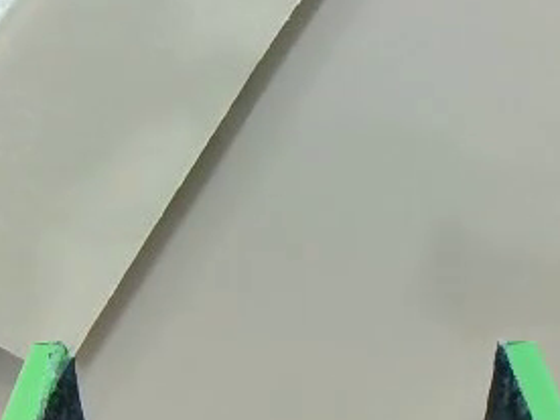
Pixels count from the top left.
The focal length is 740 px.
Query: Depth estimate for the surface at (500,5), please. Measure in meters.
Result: 0.441 meters, roughly.
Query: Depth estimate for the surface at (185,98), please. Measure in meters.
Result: 0.391 meters, roughly.
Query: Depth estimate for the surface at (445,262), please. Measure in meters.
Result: 0.408 meters, roughly.
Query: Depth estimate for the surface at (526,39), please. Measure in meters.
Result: 0.436 meters, roughly.
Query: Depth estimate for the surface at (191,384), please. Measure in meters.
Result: 0.398 meters, roughly.
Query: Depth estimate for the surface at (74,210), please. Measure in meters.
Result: 0.370 meters, roughly.
